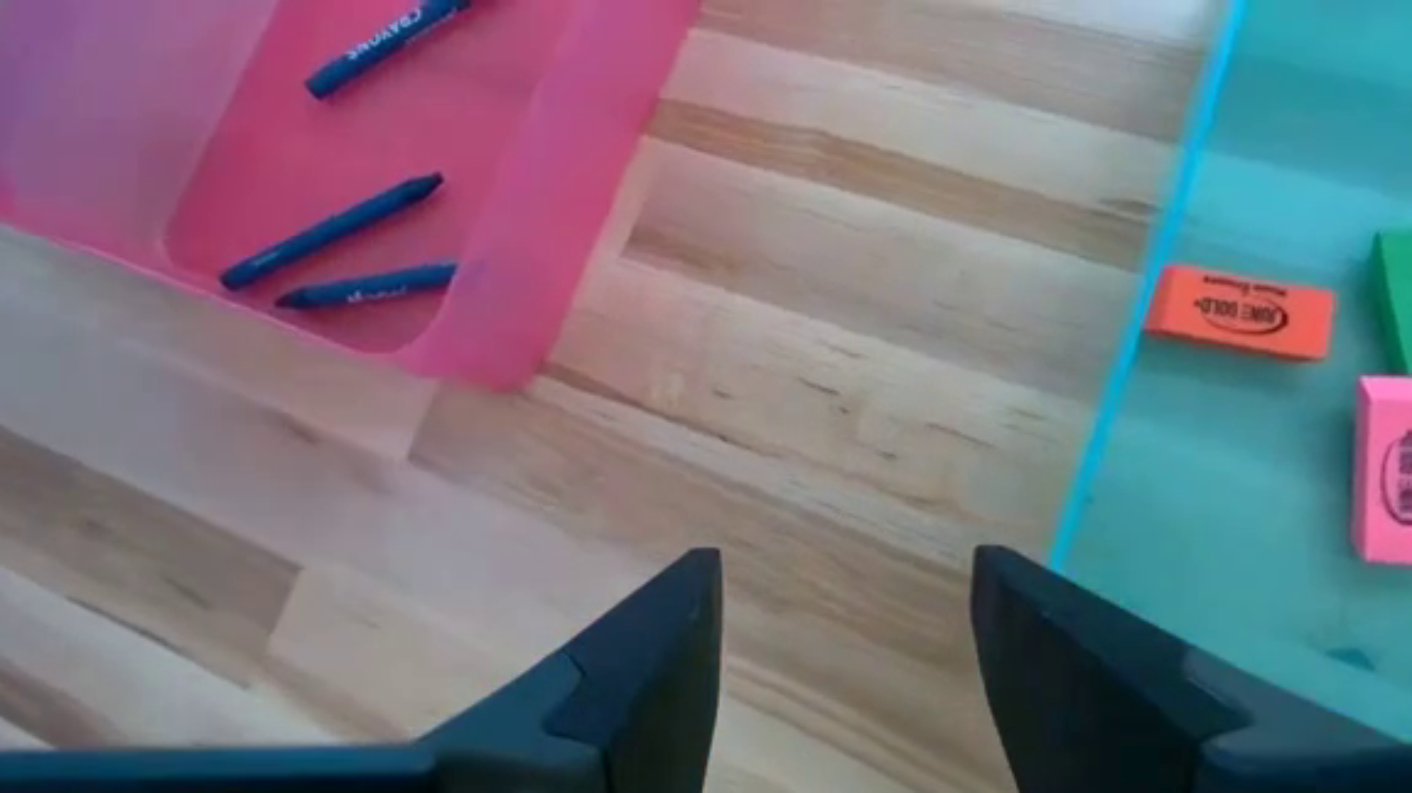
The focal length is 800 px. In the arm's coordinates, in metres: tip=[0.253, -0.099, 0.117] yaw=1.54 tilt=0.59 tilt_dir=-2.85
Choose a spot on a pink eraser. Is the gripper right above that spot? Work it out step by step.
Pink eraser: pixel (1408, 421)
Where the gripper would land: (910, 596)
Error right in the picture: about 0.133 m
Error up in the picture: about 0.046 m
Picture right, in the arm's axes = (cos(yaw), sin(yaw)) = (cos(1.54), sin(1.54)) = (0.031, 1.000)
Picture up, in the arm's axes = (-sin(yaw), cos(yaw)) = (-1.000, 0.031)
Move = error right * picture right + error up * picture up = 0.133 * (0.031, 1.000) + 0.046 * (-1.000, 0.031) = (-0.042, 0.134) m
Goal = tip + move = (0.253, -0.099) + (-0.042, 0.134) = (0.211, 0.035) m
Length of the move = sqrt((-0.042)^2 + 0.134^2) = 0.140 m
Lined up (within 0.02 m)? 0.140 >= 0.02, so no
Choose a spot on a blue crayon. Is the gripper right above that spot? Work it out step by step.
Blue crayon: pixel (408, 192)
Where the gripper would land: (910, 596)
Error right in the picture: about -0.170 m
Error up in the picture: about 0.139 m
Picture right, in the arm's axes = (cos(yaw), sin(yaw)) = (cos(1.54), sin(1.54)) = (0.031, 1.000)
Picture up, in the arm's axes = (-sin(yaw), cos(yaw)) = (-1.000, 0.031)
Move = error right * picture right + error up * picture up = -0.170 * (0.031, 1.000) + 0.139 * (-1.000, 0.031) = (-0.144, -0.166) m
Goal = tip + move = (0.253, -0.099) + (-0.144, -0.166) = (0.109, -0.265) m
Length of the move = sqrt((-0.144)^2 + (-0.166)^2) = 0.220 m
Lined up (within 0.02 m)? 0.220 >= 0.02, so no
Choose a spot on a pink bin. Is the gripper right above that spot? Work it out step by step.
Pink bin: pixel (168, 155)
Where the gripper would land: (910, 596)
Error right in the picture: about -0.270 m
Error up in the picture: about 0.160 m
Picture right, in the arm's axes = (cos(yaw), sin(yaw)) = (cos(1.54), sin(1.54)) = (0.031, 1.000)
Picture up, in the arm's axes = (-sin(yaw), cos(yaw)) = (-1.000, 0.031)
Move = error right * picture right + error up * picture up = -0.270 * (0.031, 1.000) + 0.160 * (-1.000, 0.031) = (-0.168, -0.265) m
Goal = tip + move = (0.253, -0.099) + (-0.168, -0.265) = (0.085, -0.364) m
Length of the move = sqrt((-0.168)^2 + (-0.265)^2) = 0.314 m
Lined up (within 0.02 m)? 0.314 >= 0.02, so no
